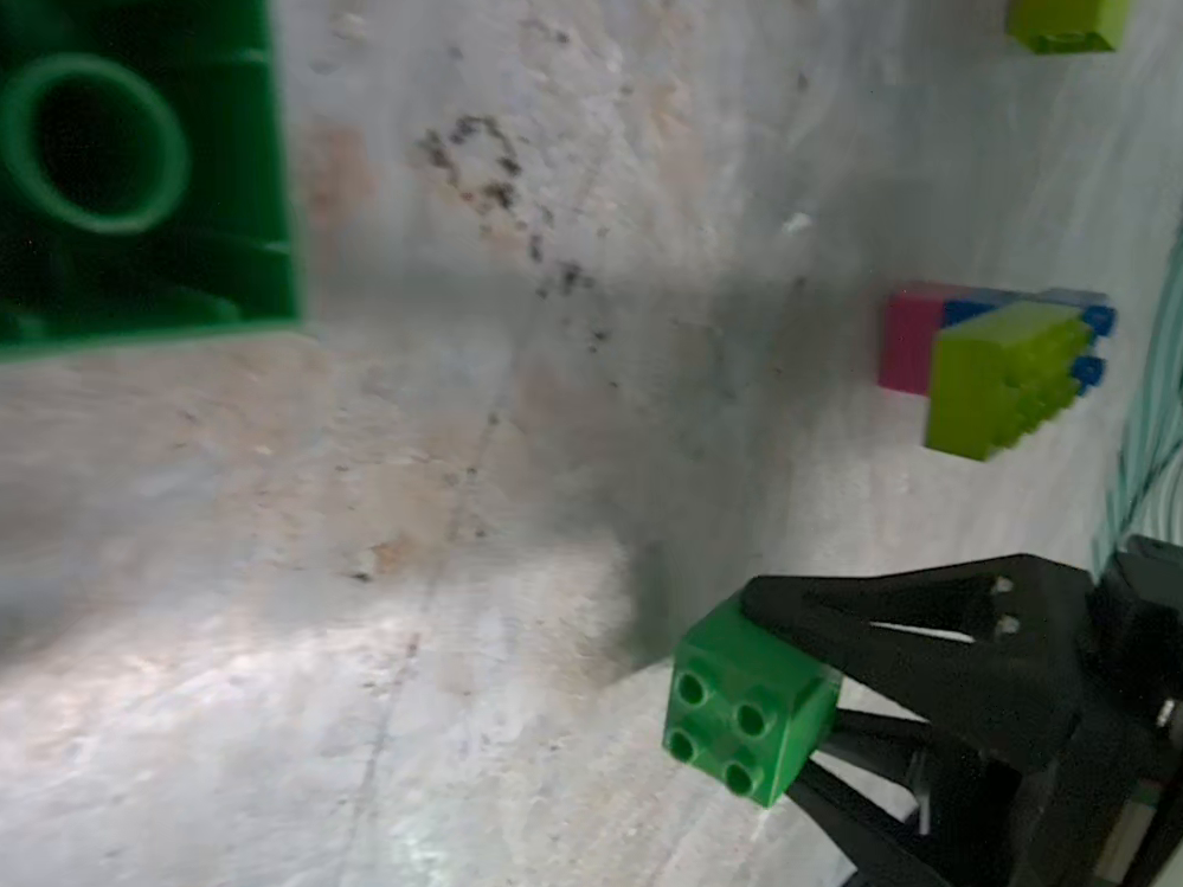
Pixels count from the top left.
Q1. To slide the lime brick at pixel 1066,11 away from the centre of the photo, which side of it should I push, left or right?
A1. left

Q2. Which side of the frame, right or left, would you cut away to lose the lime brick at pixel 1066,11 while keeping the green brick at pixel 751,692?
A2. right

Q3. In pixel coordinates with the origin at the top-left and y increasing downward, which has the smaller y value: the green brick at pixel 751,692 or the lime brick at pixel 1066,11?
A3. the lime brick

